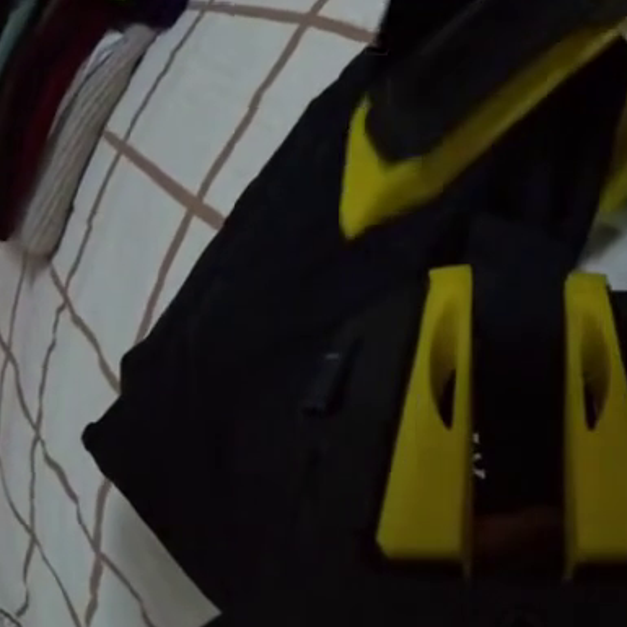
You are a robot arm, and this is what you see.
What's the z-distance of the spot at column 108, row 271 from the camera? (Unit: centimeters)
62.2cm.

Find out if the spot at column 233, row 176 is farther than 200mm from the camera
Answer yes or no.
Yes.

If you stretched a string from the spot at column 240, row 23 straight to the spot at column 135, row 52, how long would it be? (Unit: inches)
9.6in.

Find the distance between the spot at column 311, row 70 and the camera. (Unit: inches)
17.3in.

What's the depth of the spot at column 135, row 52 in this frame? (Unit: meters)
0.675m.

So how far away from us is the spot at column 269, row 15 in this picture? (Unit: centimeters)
50.4cm.

